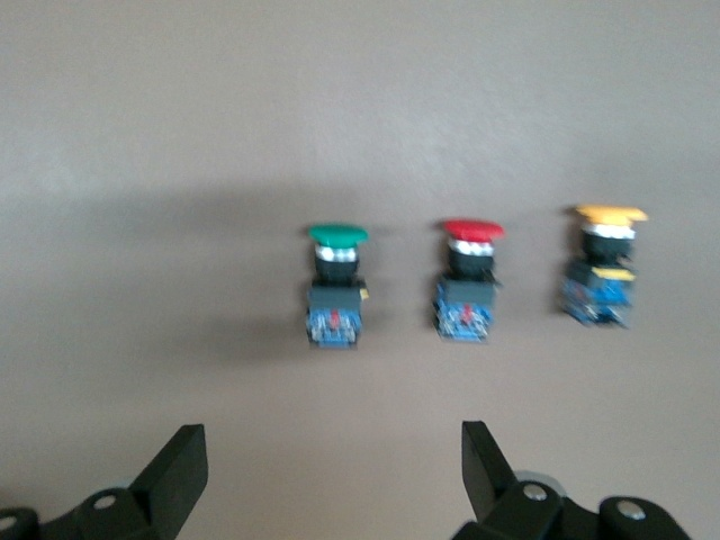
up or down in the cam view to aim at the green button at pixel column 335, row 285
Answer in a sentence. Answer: For the jaws to point directly at the green button at pixel column 335, row 285, the camera frame direction is up.
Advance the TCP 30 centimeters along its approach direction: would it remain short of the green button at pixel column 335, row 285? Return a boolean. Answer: false
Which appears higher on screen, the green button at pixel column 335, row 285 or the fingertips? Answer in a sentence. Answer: In the picture, the green button at pixel column 335, row 285 appears higher than the fingertips.
